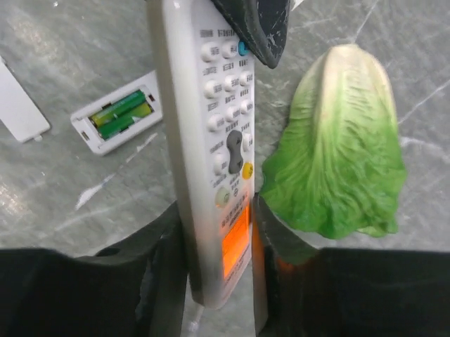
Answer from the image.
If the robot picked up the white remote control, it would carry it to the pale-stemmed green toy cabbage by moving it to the right in the frame.
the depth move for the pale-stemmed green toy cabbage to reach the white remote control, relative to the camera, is closer
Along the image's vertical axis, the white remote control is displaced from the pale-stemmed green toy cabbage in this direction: up.
